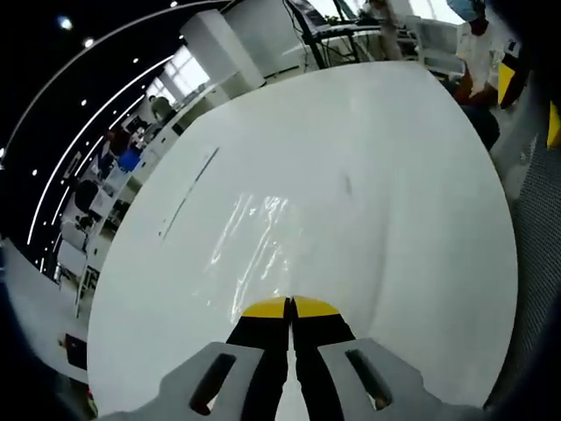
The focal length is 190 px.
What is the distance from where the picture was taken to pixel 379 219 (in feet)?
0.576

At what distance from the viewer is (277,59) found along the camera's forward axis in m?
3.648

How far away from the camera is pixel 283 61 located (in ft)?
12.097

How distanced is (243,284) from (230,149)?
331mm

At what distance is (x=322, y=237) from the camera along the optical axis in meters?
0.195

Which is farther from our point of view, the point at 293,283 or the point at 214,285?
the point at 214,285

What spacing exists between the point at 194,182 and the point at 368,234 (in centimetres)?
40.3

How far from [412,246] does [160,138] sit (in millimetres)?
2951

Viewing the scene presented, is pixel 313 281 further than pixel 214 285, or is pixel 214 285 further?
pixel 214 285

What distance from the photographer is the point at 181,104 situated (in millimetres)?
3865

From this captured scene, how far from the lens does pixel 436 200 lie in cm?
15.3

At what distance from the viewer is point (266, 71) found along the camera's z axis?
4.042m

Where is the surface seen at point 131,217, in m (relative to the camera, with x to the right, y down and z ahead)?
(-0.667, 0.023, 0.594)

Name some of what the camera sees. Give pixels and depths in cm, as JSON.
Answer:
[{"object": "white table", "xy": [394, 264], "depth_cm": 14.5}]

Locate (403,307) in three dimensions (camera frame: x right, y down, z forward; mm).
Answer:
(101, 82, 120)

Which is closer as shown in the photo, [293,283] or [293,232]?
[293,283]

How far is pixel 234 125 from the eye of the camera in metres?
0.518

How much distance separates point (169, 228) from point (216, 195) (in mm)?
146
